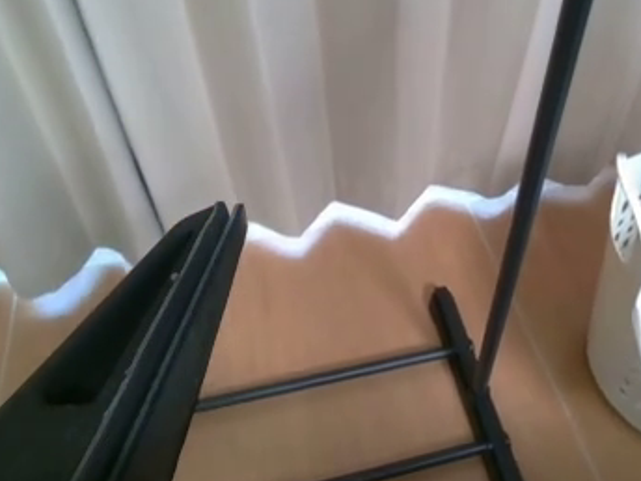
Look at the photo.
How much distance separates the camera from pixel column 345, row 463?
Its depth is about 88.5 centimetres.
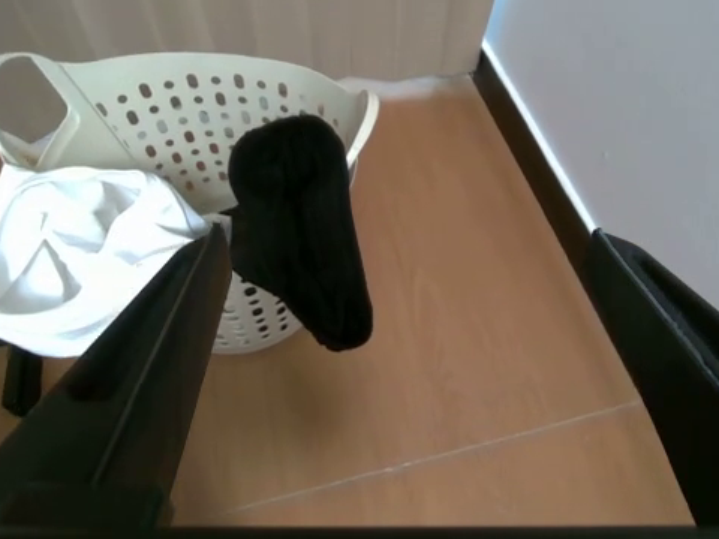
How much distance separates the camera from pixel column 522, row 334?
Its depth is about 84.1 centimetres.
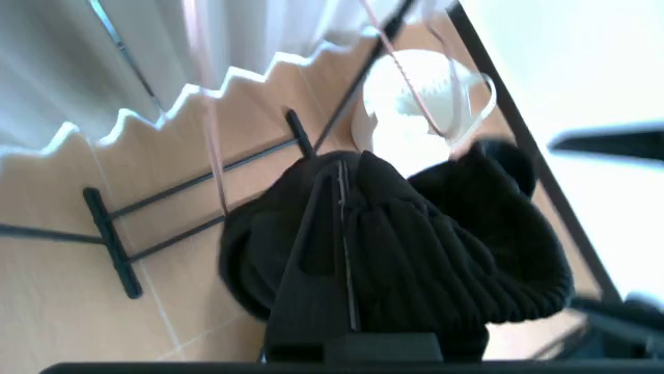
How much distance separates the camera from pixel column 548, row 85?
Its depth is about 140.9 centimetres.
